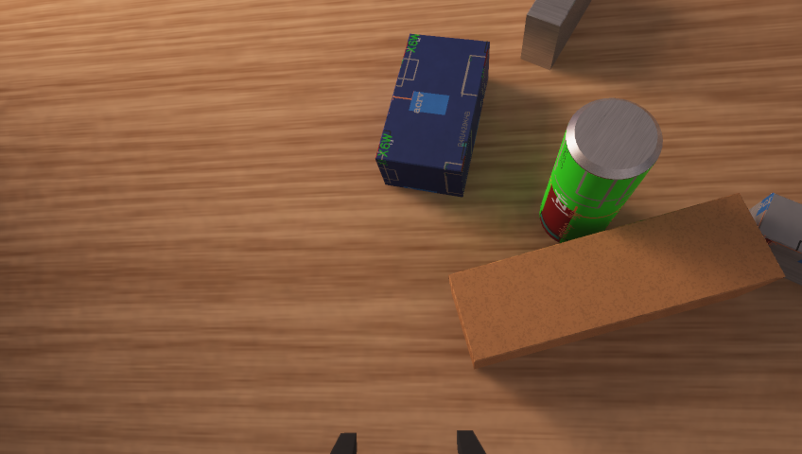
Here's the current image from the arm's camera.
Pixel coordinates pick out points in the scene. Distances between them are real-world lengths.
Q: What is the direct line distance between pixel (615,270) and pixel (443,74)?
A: 205 millimeters
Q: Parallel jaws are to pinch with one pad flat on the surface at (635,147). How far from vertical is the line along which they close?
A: 0°
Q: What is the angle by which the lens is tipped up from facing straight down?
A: 21°
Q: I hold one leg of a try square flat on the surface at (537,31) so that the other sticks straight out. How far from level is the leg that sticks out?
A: 0°
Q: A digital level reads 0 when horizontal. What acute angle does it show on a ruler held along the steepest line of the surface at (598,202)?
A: 90°
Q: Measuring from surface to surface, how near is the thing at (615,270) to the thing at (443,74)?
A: 78 millimeters
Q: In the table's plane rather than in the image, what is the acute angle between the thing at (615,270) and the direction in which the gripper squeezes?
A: 13°
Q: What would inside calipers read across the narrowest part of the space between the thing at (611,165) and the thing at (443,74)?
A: 64 millimeters
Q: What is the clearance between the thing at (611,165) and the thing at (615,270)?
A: 8 millimeters
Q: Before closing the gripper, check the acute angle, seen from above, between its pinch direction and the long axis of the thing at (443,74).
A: 75°
